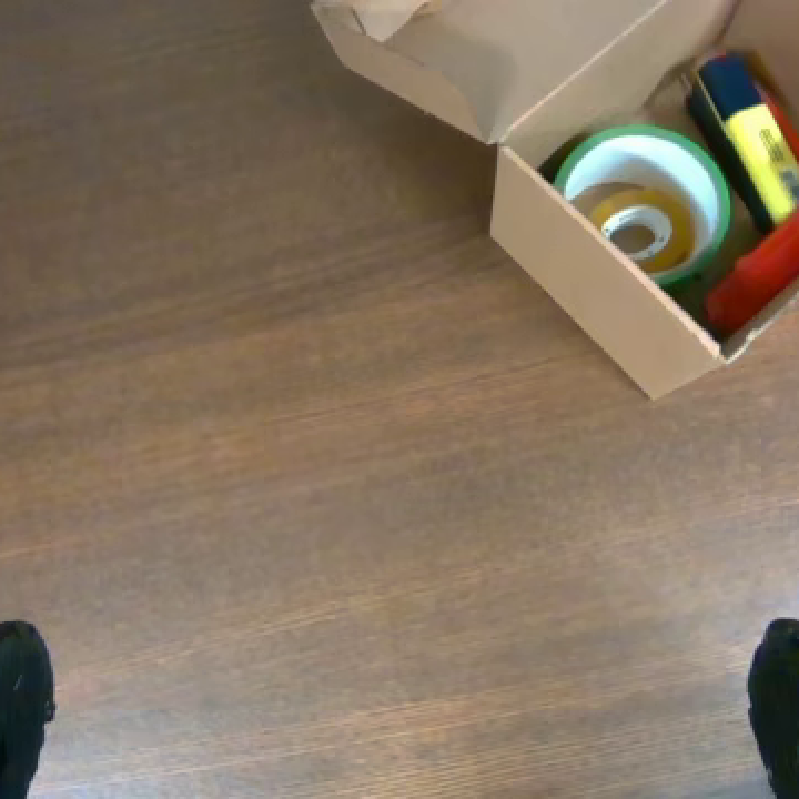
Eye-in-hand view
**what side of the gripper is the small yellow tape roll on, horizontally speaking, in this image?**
right

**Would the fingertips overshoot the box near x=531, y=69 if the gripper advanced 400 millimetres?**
yes

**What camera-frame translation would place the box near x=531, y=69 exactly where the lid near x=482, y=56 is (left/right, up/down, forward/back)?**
left by 22 millimetres, then up by 8 millimetres, then forward by 5 millimetres

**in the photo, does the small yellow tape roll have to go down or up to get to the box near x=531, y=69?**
up

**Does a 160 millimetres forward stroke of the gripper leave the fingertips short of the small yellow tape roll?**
yes

